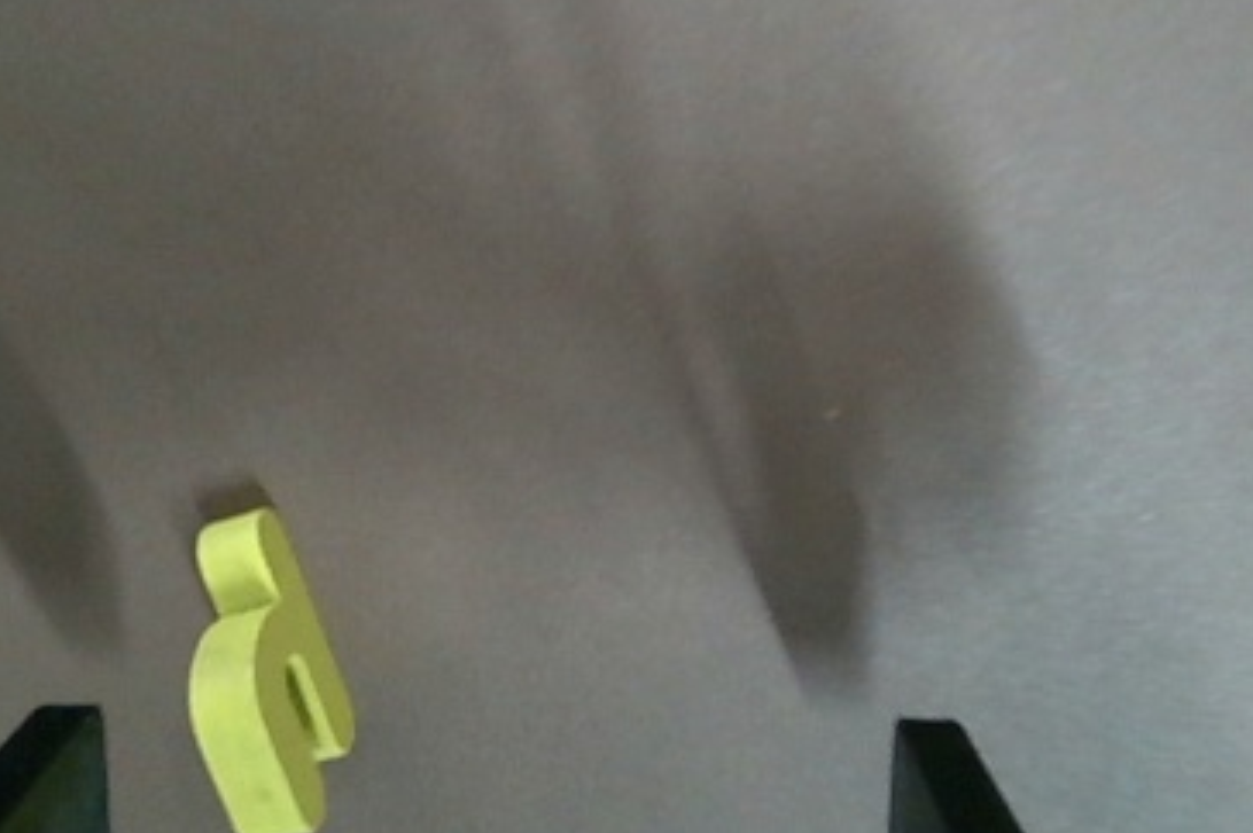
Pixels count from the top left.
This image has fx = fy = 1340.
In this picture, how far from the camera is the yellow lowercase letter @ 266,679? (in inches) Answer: 6 in
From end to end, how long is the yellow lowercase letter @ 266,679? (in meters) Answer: 0.04 m
